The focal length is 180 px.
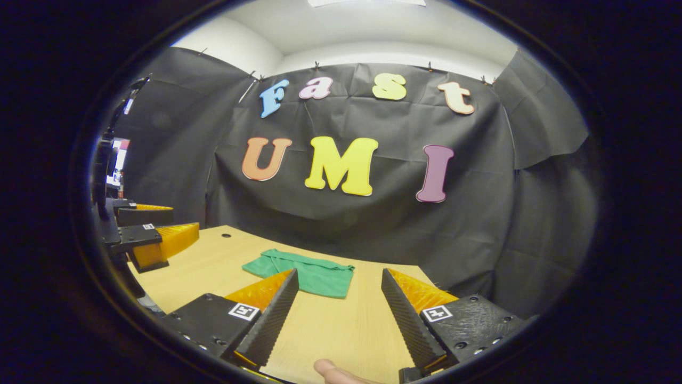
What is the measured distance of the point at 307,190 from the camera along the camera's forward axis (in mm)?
853

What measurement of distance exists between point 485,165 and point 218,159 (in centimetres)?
160.3

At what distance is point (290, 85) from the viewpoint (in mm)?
935

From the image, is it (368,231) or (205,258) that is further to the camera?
(368,231)

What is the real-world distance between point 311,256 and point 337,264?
0.133 m

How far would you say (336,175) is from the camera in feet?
2.693

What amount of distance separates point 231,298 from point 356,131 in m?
0.872

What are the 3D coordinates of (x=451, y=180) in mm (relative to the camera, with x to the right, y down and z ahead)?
(508, -90, 675)

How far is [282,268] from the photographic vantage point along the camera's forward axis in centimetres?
56.5

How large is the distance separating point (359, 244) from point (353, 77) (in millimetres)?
1126

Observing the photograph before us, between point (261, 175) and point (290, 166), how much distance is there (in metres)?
0.187

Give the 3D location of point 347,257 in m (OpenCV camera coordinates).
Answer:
(0.023, 0.352, 0.823)

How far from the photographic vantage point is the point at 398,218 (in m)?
0.762

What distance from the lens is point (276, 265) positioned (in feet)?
1.873

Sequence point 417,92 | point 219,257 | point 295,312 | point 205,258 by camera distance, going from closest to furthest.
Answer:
point 295,312
point 205,258
point 219,257
point 417,92

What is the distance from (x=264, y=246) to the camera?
0.737m

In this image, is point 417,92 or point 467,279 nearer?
point 467,279

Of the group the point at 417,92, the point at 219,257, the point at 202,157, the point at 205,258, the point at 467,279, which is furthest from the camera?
the point at 202,157

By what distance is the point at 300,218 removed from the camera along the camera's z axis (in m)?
0.853

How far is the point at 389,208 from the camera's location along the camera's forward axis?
76.8 cm

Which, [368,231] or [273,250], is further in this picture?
[368,231]

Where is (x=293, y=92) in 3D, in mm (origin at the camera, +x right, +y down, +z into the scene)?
(-343, -812, 919)

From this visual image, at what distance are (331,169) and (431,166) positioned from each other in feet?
1.589
